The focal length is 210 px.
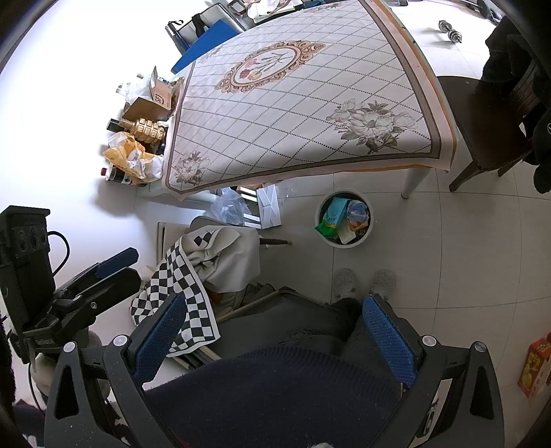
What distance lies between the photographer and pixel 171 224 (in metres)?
1.020

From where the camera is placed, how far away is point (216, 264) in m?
0.875

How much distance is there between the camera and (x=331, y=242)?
0.861 m

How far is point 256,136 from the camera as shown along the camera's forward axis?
1.684ft

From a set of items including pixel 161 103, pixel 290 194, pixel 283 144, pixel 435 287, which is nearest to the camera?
pixel 283 144

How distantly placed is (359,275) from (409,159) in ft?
2.549

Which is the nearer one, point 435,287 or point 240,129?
point 240,129

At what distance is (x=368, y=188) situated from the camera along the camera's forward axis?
3.369ft

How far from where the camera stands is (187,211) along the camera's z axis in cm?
115.1

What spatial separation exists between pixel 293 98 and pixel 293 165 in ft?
0.618

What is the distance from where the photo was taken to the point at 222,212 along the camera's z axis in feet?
3.996

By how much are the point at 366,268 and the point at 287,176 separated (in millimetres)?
731

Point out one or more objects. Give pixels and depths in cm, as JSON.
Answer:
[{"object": "checkered cloth", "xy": [197, 310], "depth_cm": 75.4}]

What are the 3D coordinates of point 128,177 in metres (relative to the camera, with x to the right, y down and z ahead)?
(-0.593, -0.233, 0.699)

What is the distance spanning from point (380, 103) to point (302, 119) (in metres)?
0.189

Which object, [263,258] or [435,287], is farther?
[263,258]

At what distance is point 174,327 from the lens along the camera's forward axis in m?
0.092

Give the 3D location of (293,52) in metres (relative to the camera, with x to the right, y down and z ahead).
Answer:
(0.062, -0.554, 0.471)
